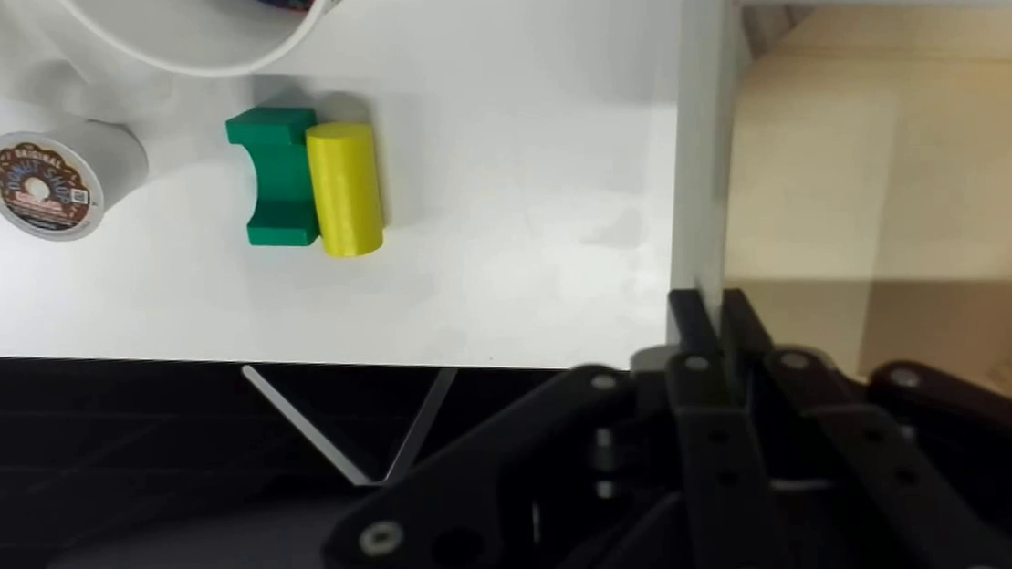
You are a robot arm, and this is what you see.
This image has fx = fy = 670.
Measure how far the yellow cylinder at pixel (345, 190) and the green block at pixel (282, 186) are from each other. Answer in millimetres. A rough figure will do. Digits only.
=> 38
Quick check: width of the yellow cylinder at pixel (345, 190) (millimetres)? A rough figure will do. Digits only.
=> 30
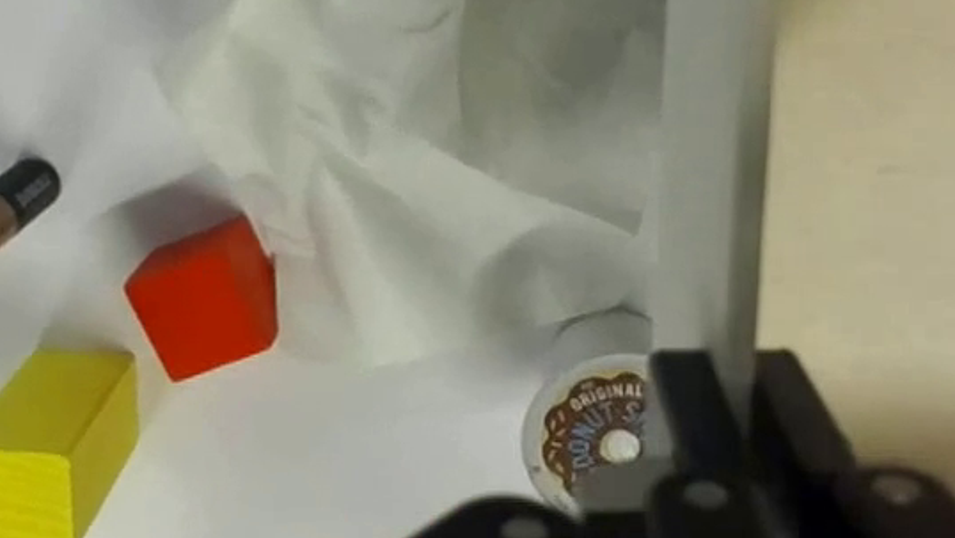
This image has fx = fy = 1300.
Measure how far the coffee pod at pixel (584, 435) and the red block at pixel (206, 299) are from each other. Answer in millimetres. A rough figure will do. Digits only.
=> 98
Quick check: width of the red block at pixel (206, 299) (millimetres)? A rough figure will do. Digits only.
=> 35
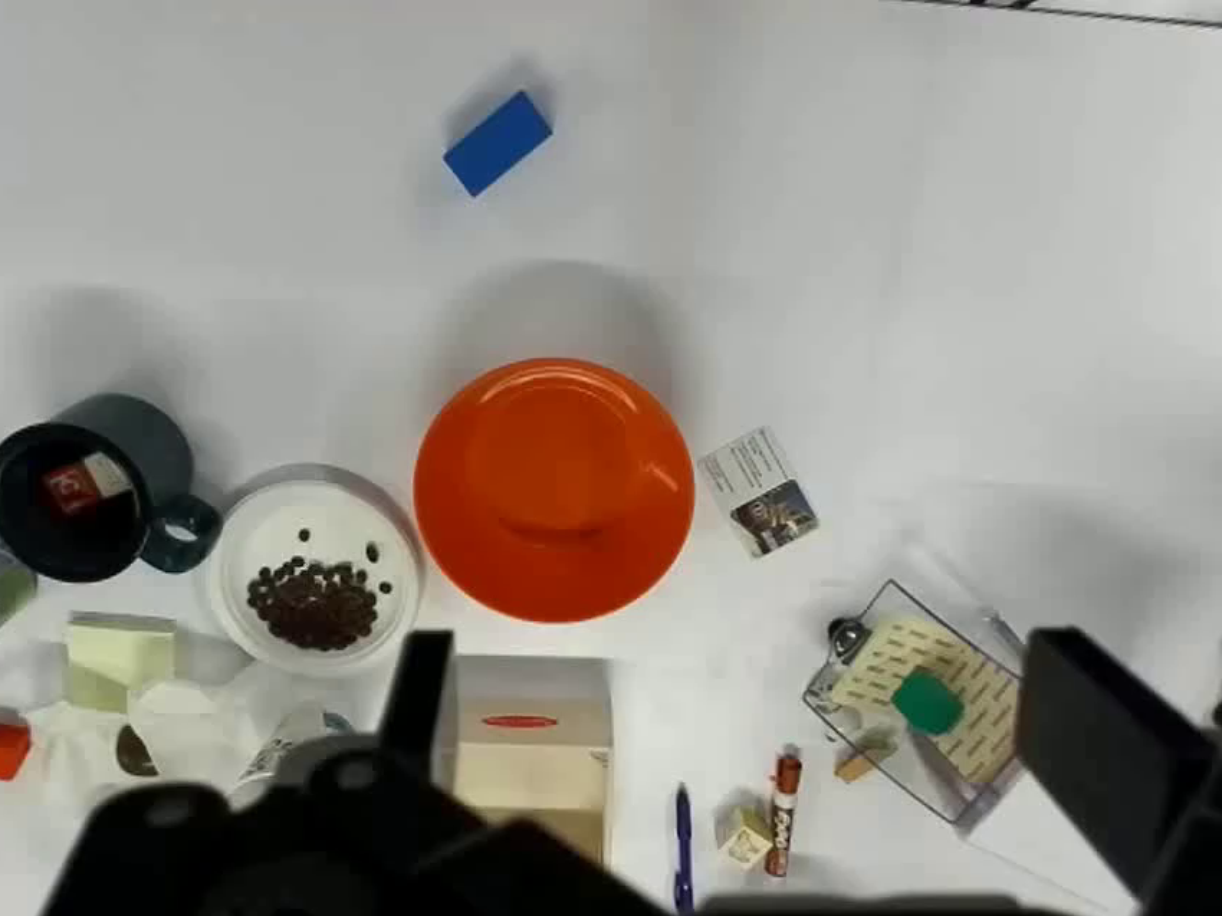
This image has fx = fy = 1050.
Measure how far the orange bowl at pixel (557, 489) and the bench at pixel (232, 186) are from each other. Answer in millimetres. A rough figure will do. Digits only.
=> 275
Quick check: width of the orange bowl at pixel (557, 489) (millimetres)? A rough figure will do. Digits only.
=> 176
